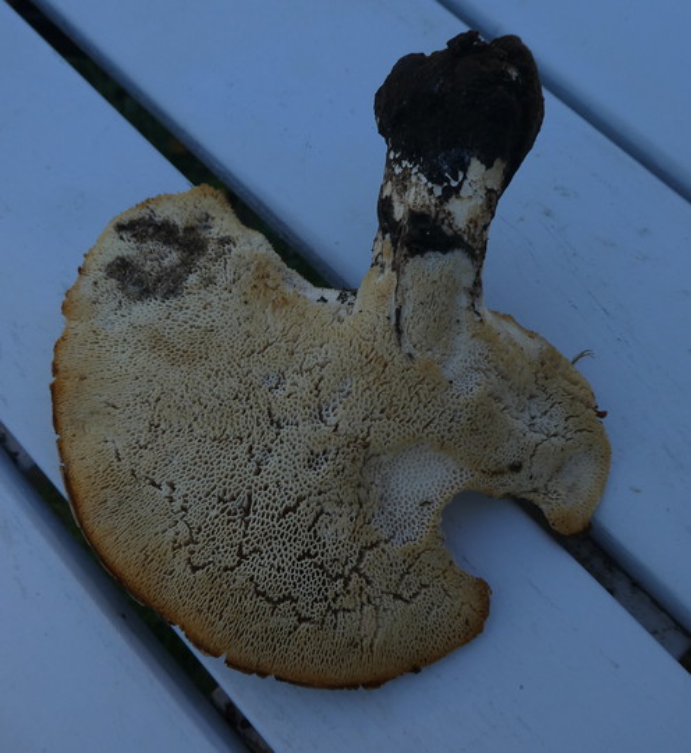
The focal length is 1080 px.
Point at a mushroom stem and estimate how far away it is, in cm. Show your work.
Location: (449, 169)
Edges: (410, 347), (477, 35)
Span in pixels = √((477 − 410)² + (347 − 35)²) = 319 px
Actual span ≈ 9.2 cm
Depth = focal length × actual span ÷ span in pixels = 1080 × 9.2 ÷ 319 = 31.1 cm
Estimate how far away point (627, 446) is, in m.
0.371
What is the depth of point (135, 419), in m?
0.315
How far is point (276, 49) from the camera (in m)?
0.425
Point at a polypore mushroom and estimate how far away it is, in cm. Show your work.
Location: (321, 402)
Edges: (187, 630), (527, 50)
Span in pixels = √((527 − 187)² + (630 − 50)²) = 672 px
Actual span ≈ 19.6 cm
Depth = focal length × actual span ÷ span in pixels = 1080 × 19.6 ÷ 672 = 31.5 cm
